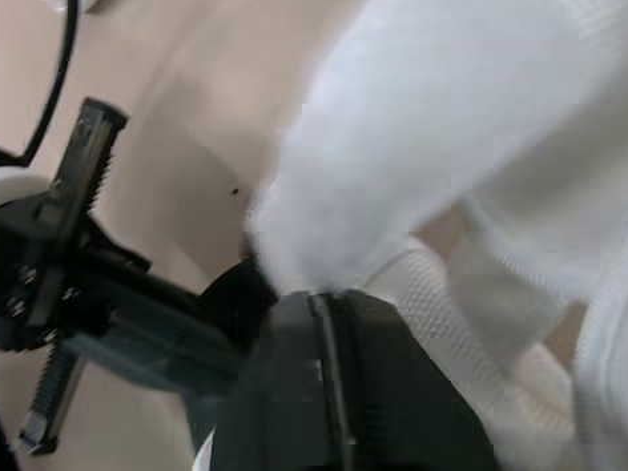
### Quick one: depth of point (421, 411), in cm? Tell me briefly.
Roughly 6.2 cm.

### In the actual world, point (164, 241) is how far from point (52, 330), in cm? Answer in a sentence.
My estimate is 7.8 cm.

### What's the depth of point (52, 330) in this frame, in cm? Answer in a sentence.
It's 15.6 cm away.

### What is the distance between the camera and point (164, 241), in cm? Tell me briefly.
22.8 cm, roughly.

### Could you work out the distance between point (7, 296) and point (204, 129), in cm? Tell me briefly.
Estimated: 11.2 cm.

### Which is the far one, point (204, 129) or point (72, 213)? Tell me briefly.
Point (204, 129), I'd say.

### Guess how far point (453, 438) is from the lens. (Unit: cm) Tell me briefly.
Approximately 6.1 cm.

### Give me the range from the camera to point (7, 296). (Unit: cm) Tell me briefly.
14.6 cm or so.

